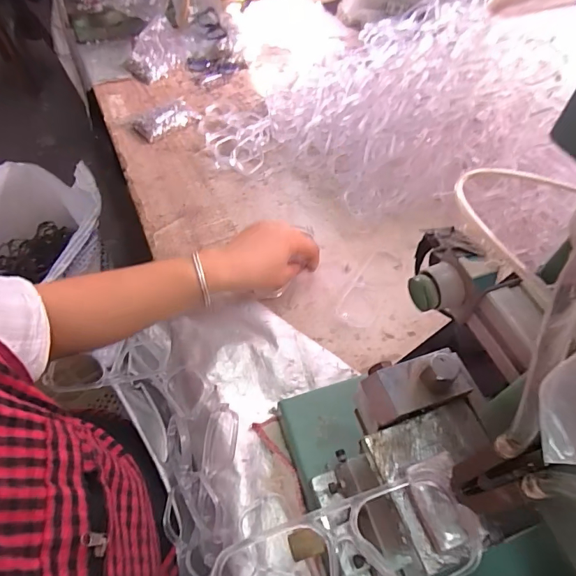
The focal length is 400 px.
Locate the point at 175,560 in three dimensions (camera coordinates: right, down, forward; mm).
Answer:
(-110, 264, 394)

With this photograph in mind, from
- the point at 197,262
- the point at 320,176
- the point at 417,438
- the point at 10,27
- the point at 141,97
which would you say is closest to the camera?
the point at 417,438

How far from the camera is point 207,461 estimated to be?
0.411 m

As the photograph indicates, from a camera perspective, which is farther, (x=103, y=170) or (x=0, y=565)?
(x=103, y=170)

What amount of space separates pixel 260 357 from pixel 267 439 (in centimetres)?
9.0

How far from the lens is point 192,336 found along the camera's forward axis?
1.626 feet

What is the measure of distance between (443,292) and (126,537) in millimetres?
293

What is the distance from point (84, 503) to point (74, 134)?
7.160 feet

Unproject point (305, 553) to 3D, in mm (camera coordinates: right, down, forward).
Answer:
(13, 200, 310)

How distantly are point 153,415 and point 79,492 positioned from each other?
9.13 inches

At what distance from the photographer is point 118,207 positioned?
6.238 ft

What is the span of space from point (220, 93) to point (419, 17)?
0.412 metres

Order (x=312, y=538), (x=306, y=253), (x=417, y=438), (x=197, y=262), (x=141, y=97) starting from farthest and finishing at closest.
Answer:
(x=141, y=97) → (x=306, y=253) → (x=197, y=262) → (x=312, y=538) → (x=417, y=438)

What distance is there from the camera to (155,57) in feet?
2.745

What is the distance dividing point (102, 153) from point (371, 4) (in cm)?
149.2

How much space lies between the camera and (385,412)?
25.7cm

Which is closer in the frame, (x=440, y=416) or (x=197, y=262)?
(x=440, y=416)

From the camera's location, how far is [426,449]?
25.1cm

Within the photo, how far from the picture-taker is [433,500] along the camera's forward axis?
227 millimetres

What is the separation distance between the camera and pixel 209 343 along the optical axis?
48.9 cm

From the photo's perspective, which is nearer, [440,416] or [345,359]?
[440,416]

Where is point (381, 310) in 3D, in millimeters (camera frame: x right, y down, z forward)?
(123, 29, 537)

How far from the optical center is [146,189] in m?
0.667
